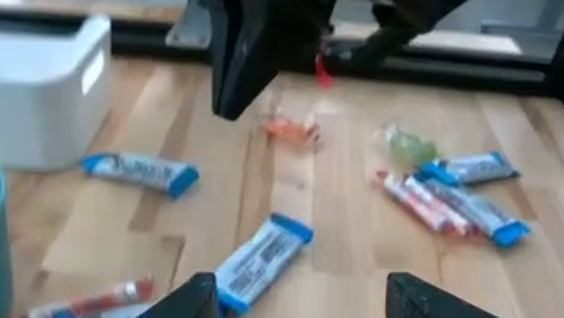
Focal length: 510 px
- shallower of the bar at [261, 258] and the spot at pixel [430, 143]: the bar at [261, 258]
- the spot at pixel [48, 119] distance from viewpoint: 367 mm
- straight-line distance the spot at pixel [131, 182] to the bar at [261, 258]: 133 mm
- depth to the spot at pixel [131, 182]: 394 mm
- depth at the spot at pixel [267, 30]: 286 mm
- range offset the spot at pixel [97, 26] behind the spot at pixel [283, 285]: 119 mm
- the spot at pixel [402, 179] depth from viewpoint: 421 mm
